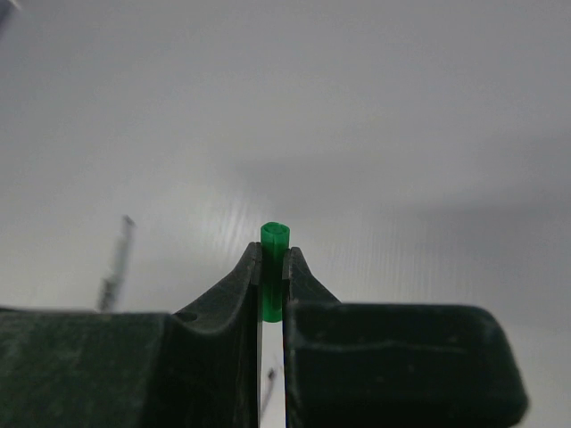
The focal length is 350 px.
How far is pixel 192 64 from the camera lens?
0.45 meters

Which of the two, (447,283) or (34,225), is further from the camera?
(34,225)

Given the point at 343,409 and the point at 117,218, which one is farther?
the point at 117,218

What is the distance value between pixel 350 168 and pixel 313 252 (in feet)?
0.28

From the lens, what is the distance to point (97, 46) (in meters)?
0.52

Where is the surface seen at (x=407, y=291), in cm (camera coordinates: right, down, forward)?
(9.0, 6.2, 27.4)

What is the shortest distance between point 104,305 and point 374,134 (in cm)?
31.2

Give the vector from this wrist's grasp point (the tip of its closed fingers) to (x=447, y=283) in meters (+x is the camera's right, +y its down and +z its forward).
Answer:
(0.122, 0.038, 0.118)

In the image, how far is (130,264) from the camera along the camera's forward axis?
1.161 feet

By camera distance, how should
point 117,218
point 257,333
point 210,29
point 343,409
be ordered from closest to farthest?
point 343,409
point 257,333
point 117,218
point 210,29

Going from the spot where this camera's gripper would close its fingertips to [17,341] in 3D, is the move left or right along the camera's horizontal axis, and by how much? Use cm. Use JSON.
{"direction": "left", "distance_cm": 2.3}

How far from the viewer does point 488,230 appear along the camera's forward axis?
27.4 cm

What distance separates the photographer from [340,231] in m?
0.31

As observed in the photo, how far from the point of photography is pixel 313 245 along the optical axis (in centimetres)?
30.9

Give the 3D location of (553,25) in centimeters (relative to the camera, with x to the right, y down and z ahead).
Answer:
(24.5, -17.5, 32.6)

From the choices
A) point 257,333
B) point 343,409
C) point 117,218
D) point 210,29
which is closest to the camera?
point 343,409

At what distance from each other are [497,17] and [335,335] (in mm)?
425

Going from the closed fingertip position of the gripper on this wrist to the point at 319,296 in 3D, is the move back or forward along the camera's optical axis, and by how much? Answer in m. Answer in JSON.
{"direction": "back", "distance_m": 0.059}

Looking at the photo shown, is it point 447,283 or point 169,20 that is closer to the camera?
point 447,283

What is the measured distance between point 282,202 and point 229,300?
248 mm

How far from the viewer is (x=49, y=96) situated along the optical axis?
505 millimetres

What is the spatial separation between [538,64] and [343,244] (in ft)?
0.80

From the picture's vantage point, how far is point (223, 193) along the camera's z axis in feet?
1.17

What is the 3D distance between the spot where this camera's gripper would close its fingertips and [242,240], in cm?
18.6

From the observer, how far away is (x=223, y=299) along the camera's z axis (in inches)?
3.48

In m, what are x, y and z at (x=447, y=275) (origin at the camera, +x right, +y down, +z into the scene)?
(0.120, 0.050, 0.270)

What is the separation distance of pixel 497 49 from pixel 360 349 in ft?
1.29
